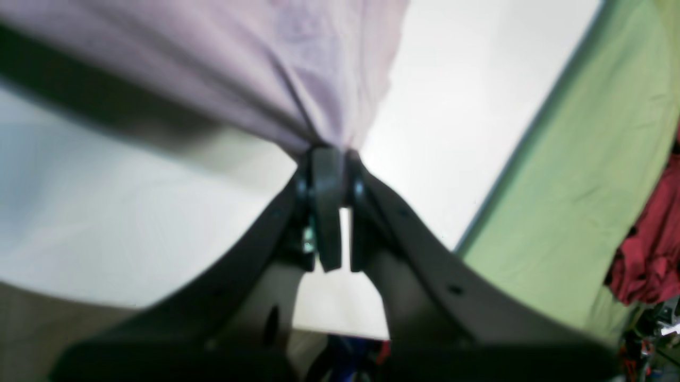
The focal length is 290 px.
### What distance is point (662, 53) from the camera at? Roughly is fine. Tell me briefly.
315 millimetres, roughly.

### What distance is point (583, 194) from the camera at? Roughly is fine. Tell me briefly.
337 millimetres, roughly.

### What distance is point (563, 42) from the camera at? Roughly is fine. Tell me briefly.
231 millimetres, roughly.

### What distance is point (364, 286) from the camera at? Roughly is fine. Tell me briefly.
219 millimetres, roughly.

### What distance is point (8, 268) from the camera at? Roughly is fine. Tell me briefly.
117 millimetres, roughly.

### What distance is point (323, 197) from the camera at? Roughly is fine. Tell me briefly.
94 millimetres, roughly.

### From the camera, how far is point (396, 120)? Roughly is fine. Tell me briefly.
About 181 millimetres.

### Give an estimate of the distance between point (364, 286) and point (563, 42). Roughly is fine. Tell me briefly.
Around 250 millimetres, point to point.

